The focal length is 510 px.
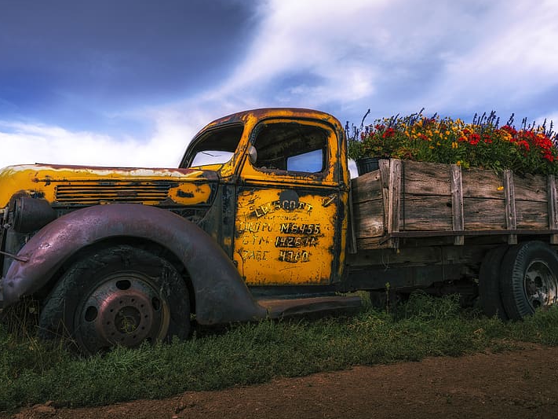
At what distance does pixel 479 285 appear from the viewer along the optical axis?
6038 mm

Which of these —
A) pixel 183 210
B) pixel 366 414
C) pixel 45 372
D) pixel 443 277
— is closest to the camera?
pixel 366 414

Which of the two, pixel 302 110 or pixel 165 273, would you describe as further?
pixel 302 110

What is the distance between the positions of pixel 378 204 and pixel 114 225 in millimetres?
2446

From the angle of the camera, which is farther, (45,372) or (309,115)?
(309,115)

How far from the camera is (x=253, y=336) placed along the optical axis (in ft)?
13.3

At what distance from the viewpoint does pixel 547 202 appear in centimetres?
617

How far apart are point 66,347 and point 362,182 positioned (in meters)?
3.04

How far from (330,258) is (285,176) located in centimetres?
90

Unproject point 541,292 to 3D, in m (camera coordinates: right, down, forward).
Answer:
(3.18, 1.00, 6.10)

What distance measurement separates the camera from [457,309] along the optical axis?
20.3 feet

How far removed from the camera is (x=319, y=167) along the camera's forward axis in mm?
4893

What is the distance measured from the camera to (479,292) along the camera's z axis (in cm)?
605

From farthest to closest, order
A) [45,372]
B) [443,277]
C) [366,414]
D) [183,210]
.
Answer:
[443,277]
[183,210]
[45,372]
[366,414]

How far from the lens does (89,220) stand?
3.76m

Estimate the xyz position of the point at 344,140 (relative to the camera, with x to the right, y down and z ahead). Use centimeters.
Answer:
(65, -68, 501)

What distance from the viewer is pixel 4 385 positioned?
3.22 m

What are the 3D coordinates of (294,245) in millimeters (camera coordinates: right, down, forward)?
(144, 330, 4645)

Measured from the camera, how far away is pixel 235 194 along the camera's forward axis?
447 cm

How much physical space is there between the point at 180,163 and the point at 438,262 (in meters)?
3.11

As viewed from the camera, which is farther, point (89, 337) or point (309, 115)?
point (309, 115)

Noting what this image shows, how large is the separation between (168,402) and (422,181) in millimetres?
3207

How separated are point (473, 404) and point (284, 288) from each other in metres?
2.00
